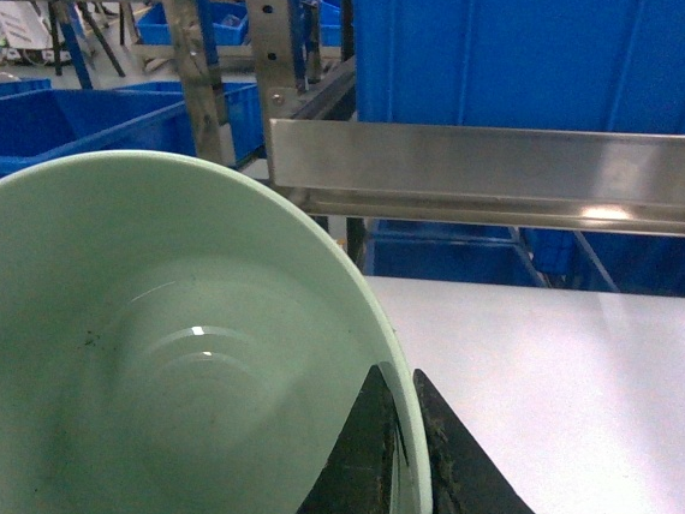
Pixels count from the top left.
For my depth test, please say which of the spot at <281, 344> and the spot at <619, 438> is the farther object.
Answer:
spot at <619, 438>
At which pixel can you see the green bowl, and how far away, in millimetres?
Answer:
<141, 371>, 123 mm
